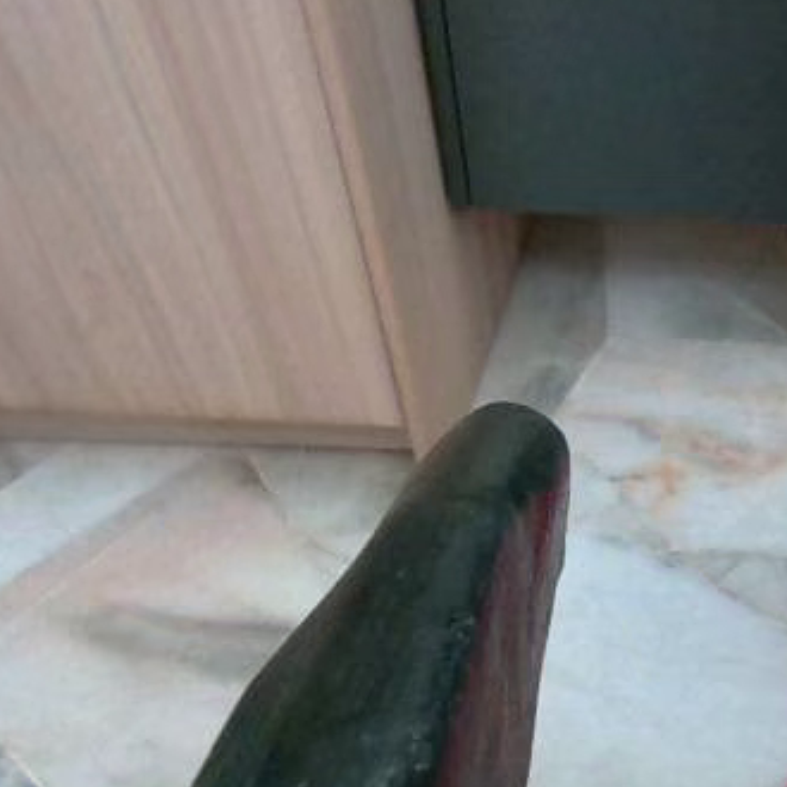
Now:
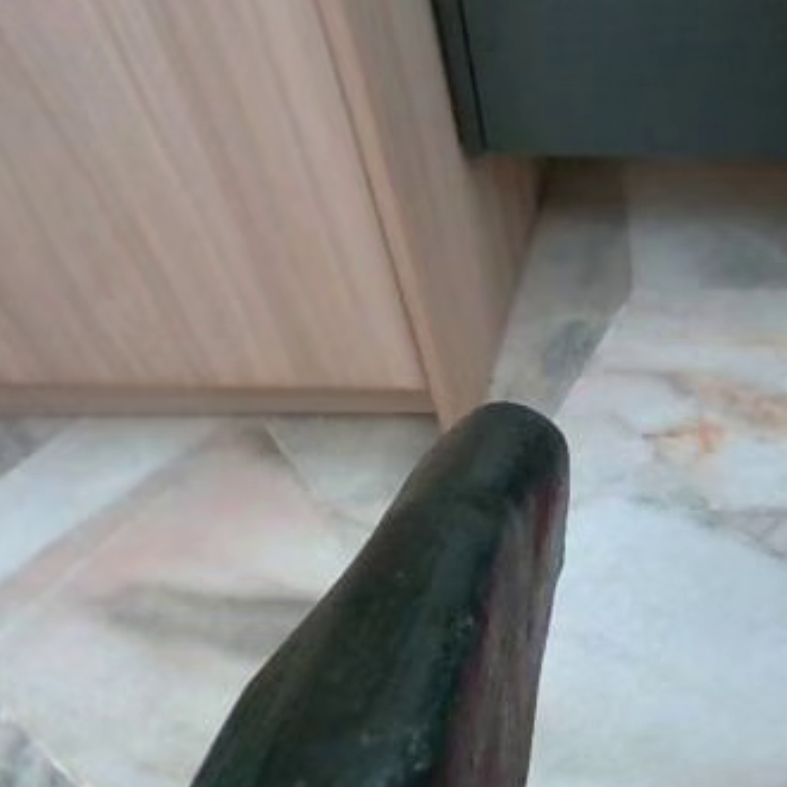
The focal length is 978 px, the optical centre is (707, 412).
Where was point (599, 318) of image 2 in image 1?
[574, 364]
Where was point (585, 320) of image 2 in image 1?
[560, 366]
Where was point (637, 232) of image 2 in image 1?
[614, 284]
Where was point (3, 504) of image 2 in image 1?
out of view
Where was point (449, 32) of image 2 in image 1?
[441, 95]
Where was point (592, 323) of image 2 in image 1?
[567, 368]
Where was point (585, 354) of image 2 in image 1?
[558, 398]
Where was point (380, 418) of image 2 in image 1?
[358, 453]
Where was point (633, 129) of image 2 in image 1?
[609, 191]
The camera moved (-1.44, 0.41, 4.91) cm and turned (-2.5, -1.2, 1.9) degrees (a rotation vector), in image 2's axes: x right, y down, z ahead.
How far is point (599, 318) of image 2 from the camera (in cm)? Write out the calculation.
Match in image 1: (574, 364)
Lens distortion: small
With the camera's turn undone = (574, 364) rotated by (2.5, 1.2, -1.9) degrees = (592, 325)
Shift in x = 592 - 599 = -7 px, too small to triangulate
Depth by eye ≈ 101.8 cm
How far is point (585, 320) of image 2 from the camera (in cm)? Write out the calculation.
Match in image 1: (560, 366)
Lens distortion: small
With the camera's turn undone = (560, 366) rotated by (2.5, 1.2, -1.9) degrees = (578, 328)
Shift in y = 328 - 320 = 8 px, too small to triangulate
Depth by eye ≈ 101.5 cm
